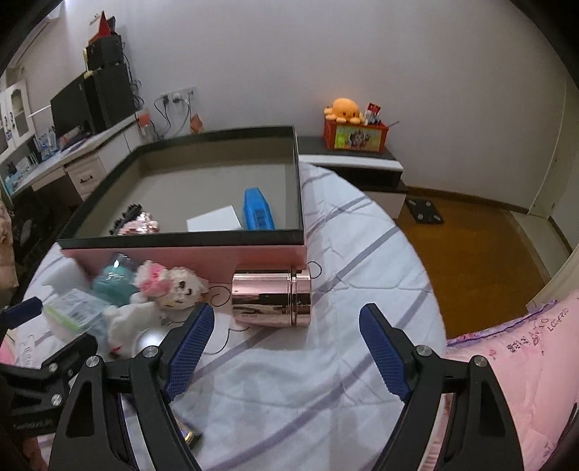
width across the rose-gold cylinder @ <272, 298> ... 5.1 centimetres
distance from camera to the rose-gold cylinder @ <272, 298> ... 13.9 centimetres
